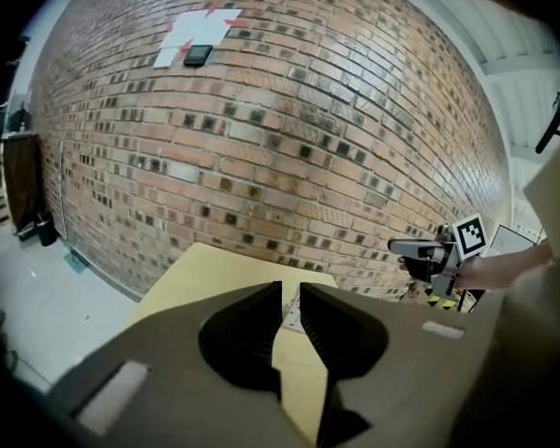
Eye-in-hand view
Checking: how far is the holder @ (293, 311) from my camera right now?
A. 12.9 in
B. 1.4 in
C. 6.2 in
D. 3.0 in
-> A
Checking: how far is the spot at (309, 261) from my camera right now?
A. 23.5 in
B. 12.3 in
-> A
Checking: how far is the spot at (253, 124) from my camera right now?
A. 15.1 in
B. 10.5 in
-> A
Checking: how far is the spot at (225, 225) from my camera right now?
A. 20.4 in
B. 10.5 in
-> A
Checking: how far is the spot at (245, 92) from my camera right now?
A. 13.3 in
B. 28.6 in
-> A
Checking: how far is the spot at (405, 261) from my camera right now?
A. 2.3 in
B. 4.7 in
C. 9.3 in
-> C
